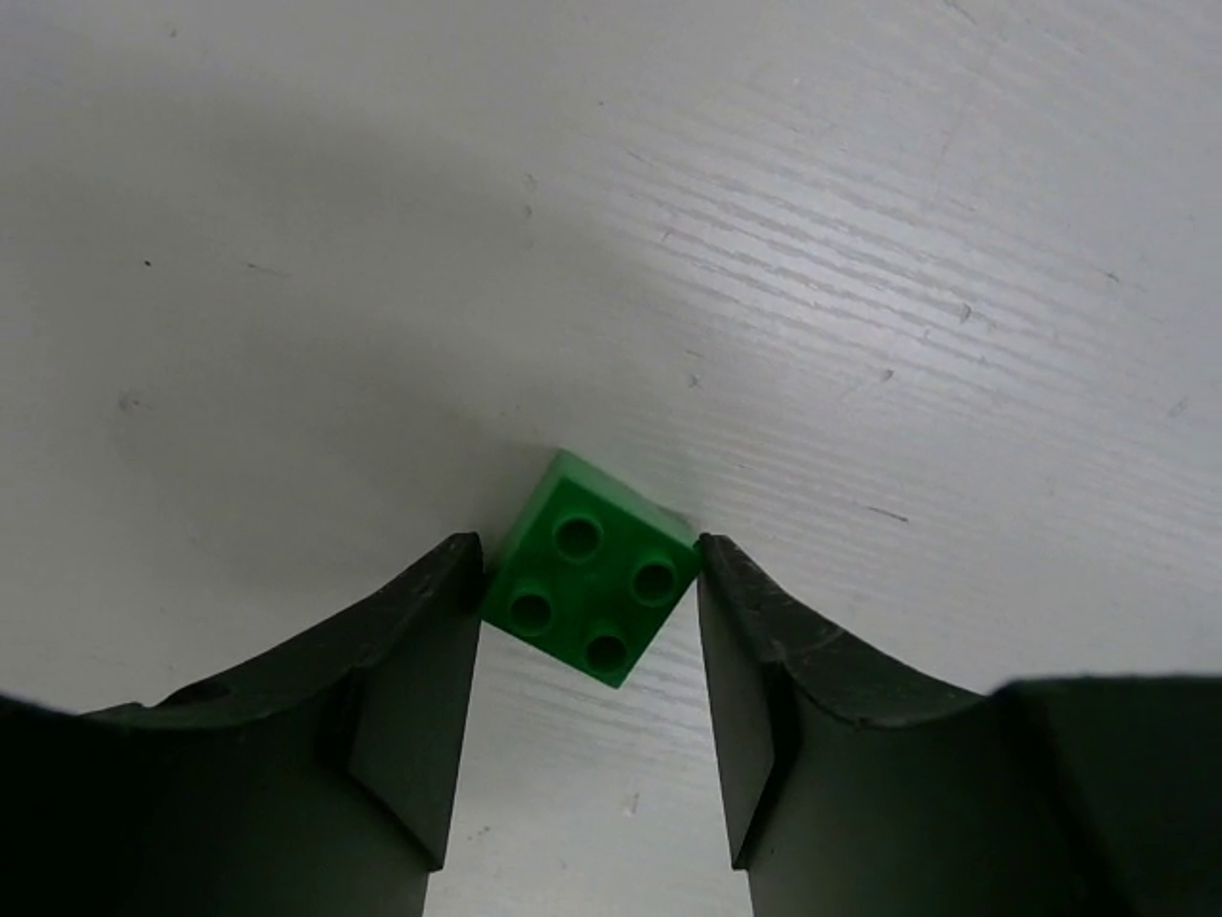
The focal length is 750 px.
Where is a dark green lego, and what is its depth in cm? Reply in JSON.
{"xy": [596, 564], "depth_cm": 13.3}
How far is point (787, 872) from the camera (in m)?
0.077
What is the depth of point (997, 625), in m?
0.170
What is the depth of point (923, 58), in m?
0.136
